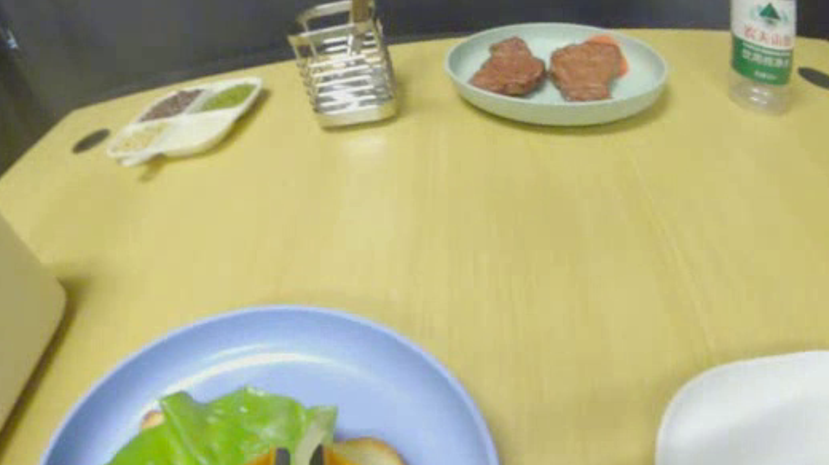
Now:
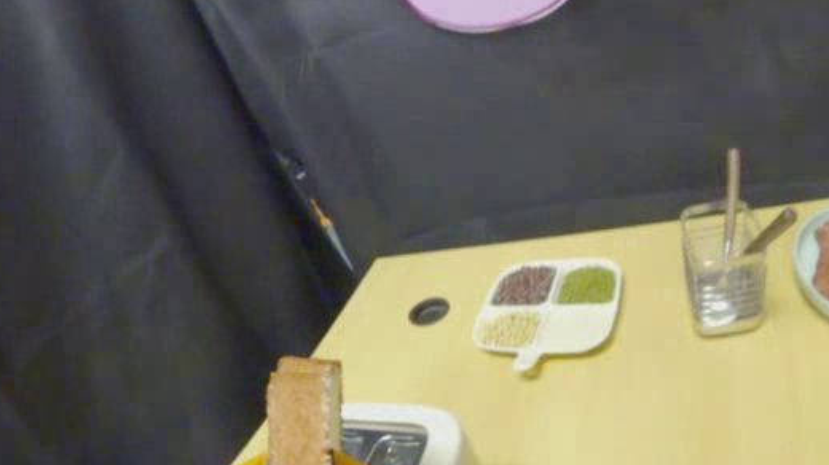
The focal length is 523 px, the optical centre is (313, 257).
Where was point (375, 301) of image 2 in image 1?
[54, 142]
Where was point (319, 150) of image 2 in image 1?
[26, 17]
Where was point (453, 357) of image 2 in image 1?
[91, 172]
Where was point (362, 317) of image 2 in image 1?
[38, 155]
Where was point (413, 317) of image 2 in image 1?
[76, 147]
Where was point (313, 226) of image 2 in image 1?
[19, 83]
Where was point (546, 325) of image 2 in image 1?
[170, 131]
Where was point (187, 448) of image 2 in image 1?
out of view
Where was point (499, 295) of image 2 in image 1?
[147, 115]
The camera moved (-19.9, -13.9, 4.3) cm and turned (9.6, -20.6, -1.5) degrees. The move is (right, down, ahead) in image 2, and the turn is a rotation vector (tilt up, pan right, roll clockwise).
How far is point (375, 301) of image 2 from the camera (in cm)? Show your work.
Same point in image 1: (54, 142)
Lens distortion: too large to triangulate
Depth by eye ≈ 75.3 cm
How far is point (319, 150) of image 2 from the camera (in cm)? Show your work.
Same point in image 1: (26, 17)
Lens distortion: too large to triangulate
Depth by eye ≈ 85.8 cm
